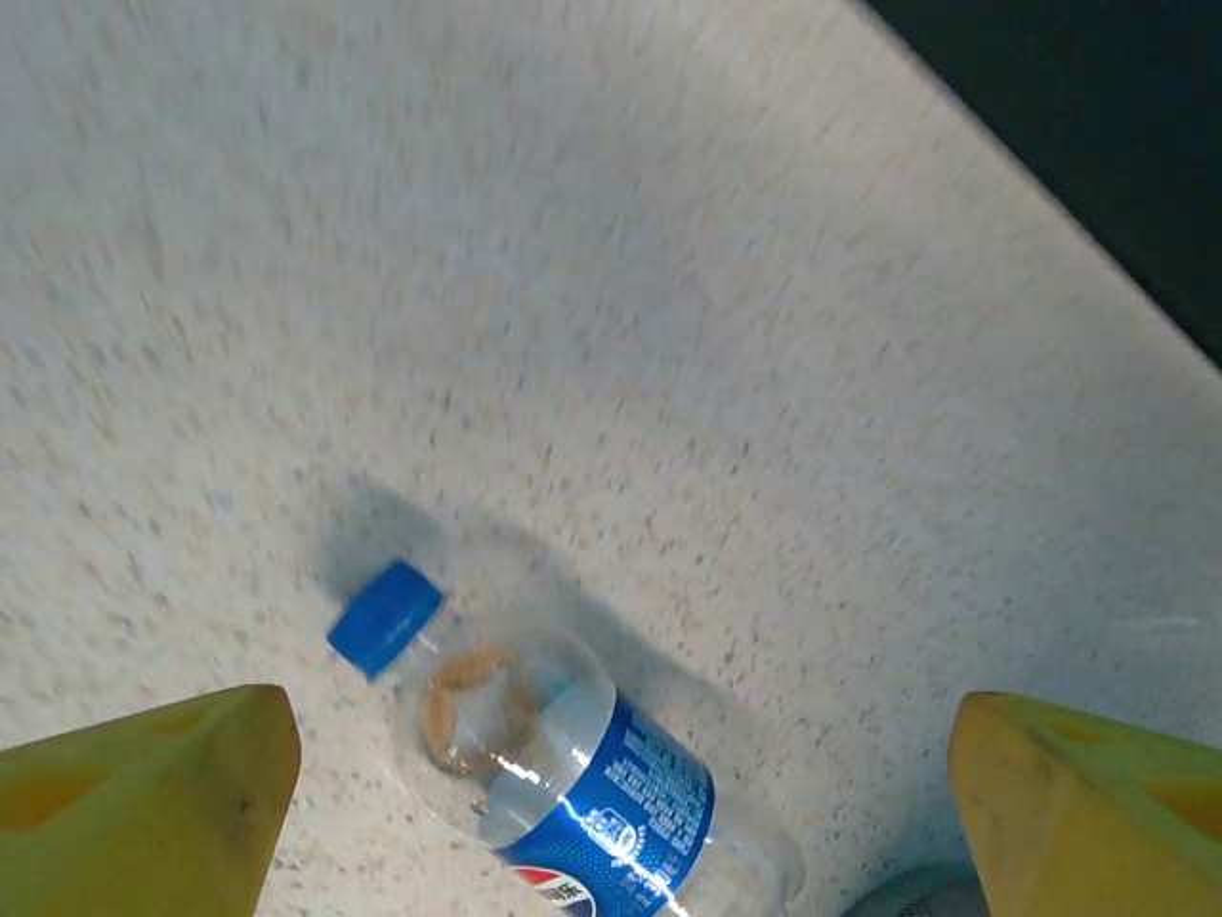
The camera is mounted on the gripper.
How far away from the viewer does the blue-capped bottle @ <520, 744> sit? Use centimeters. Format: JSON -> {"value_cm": 19.8}
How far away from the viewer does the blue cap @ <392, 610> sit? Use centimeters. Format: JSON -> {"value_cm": 19.7}
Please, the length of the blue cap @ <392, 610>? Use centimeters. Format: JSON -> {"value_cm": 2.8}
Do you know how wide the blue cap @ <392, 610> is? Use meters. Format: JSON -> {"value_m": 0.018}
